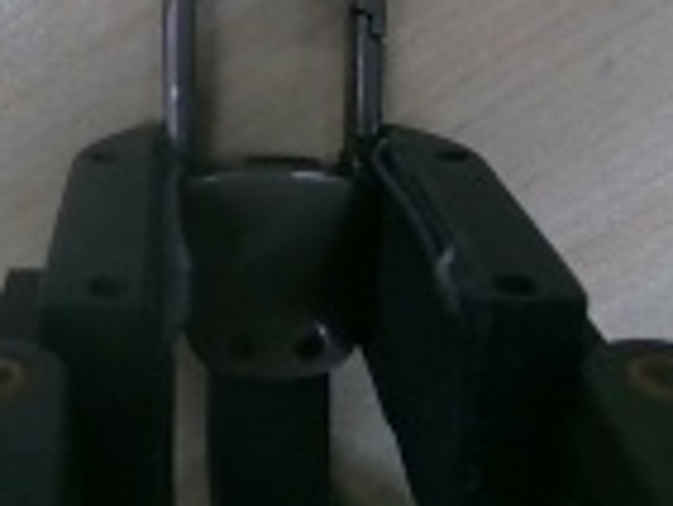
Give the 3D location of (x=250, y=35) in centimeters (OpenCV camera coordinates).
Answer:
(-0.9, -2.2, 10.1)

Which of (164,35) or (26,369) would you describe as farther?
(164,35)

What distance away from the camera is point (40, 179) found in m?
0.102

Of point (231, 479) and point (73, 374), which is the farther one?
point (231, 479)

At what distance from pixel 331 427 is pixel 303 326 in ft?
0.044

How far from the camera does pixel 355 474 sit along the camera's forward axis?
102 mm

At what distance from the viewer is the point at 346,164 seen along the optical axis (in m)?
0.093

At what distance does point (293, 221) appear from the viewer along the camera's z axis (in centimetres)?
8.8

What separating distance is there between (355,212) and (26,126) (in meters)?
0.035

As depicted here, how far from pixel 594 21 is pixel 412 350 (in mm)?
43

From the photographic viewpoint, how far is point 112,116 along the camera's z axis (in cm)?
10.1

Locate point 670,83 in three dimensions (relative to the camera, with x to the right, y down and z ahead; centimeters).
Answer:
(3.3, -1.7, 11.0)

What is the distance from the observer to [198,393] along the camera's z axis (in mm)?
96

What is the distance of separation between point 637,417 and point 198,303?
3.6 cm

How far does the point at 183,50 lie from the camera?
0.098m

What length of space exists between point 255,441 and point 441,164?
29 millimetres

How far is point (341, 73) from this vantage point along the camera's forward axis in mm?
103

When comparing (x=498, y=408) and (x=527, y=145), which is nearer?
(x=498, y=408)

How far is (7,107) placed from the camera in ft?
0.325

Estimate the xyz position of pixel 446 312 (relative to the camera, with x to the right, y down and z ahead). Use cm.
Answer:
(0.7, 0.4, 7.6)

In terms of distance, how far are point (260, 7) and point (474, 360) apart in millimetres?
44
